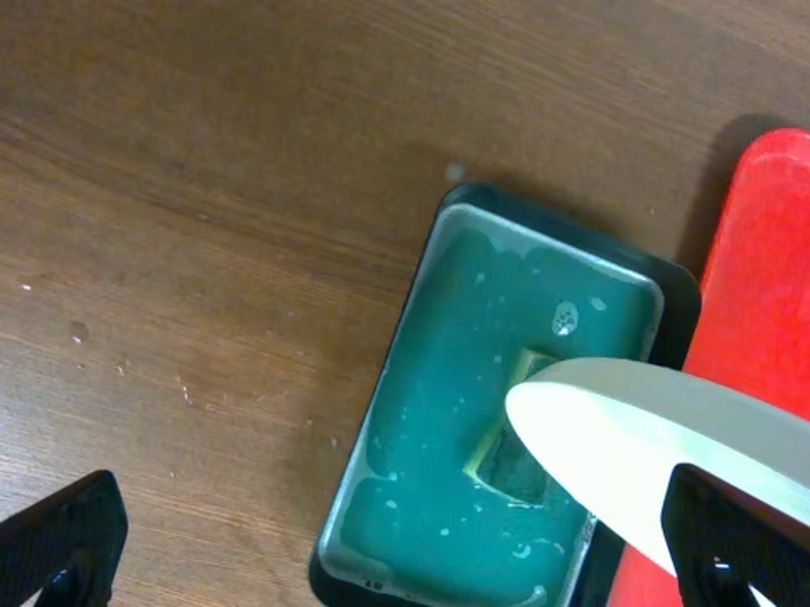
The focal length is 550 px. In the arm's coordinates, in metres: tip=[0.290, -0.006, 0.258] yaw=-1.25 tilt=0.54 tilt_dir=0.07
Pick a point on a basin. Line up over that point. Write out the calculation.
Basin: at (414, 424)
Going straight down, the gripper lands at: (338, 381)
Gap right in the picture: about 0.050 m
Gap up in the picture: about -0.027 m
Picture right, in the arm's axes = (cos(yaw), sin(yaw)) = (cos(-1.25), sin(-1.25)) = (0.315, -0.949)
Picture up, in the arm's axes = (-sin(yaw), cos(yaw)) = (0.949, 0.315)
Move = gap right * picture right + gap up * picture up = 0.050 * (0.315, -0.949) + (-0.027) * (0.949, 0.315) = (-0.010, -0.056) m
New position = tip + move = (0.290, -0.006) + (-0.010, -0.056) = (0.280, -0.062) m
Length of the move = sqrt((-0.010)^2 + (-0.056)^2) = 0.057 m
Already lined up (within 0.02 m)? 0.057 >= 0.02, so no
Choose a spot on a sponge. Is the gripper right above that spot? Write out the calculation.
Sponge: at (513, 459)
Going straight down, the gripper lands at: (338, 381)
Gap right in the picture: about 0.116 m
Gap up in the picture: about -0.051 m
Picture right, in the arm's axes = (cos(yaw), sin(yaw)) = (cos(-1.25), sin(-1.25)) = (0.315, -0.949)
Picture up, in the arm's axes = (-sin(yaw), cos(yaw)) = (0.949, 0.315)
Move = gap right * picture right + gap up * picture up = 0.116 * (0.315, -0.949) + (-0.051) * (0.949, 0.315) = (-0.012, -0.126) m
New position = tip + move = (0.290, -0.006) + (-0.012, -0.126) = (0.278, -0.132) m
Length of the move = sqrt((-0.012)^2 + (-0.126)^2) = 0.127 m
Lined up (within 0.02 m)? 0.127 >= 0.02, so no
